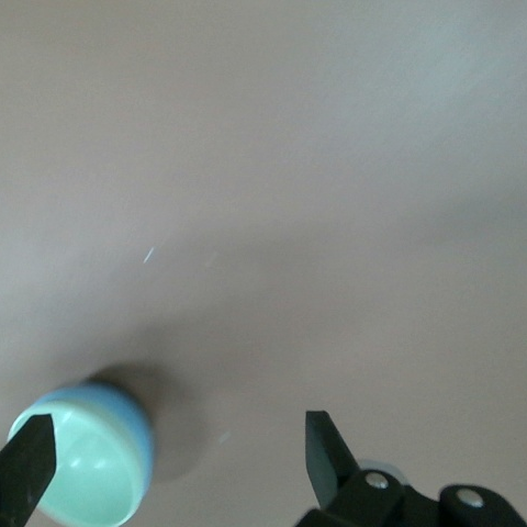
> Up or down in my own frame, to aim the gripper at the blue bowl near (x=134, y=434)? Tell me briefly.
Go down.
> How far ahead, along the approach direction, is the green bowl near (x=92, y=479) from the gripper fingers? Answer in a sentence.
The forward offset of the green bowl near (x=92, y=479) from the gripper's fingertips along the tool axis is 8.1 inches.
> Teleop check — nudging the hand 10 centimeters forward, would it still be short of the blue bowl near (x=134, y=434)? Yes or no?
yes
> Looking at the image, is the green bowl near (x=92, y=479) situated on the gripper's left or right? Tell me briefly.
The green bowl near (x=92, y=479) lies to the gripper's left.
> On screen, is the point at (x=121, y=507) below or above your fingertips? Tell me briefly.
In the image, the point at (x=121, y=507) is below the fingertips.
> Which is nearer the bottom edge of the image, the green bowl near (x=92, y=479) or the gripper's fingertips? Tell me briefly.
The green bowl near (x=92, y=479) is nearer the bottom of the image than the gripper's fingertips.
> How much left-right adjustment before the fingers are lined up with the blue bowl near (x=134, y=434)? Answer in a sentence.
The left/right gap between the gripper fingers and the blue bowl near (x=134, y=434) measures 2.1 inches to the left.
